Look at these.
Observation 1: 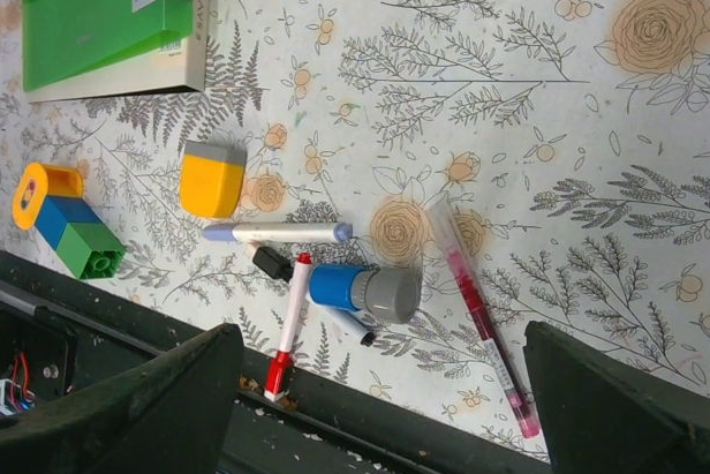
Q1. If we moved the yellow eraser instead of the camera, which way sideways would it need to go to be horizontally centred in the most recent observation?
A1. right

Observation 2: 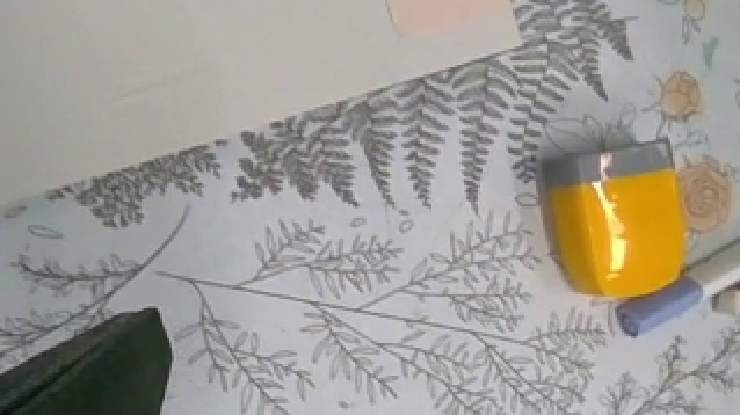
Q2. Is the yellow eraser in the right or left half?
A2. right

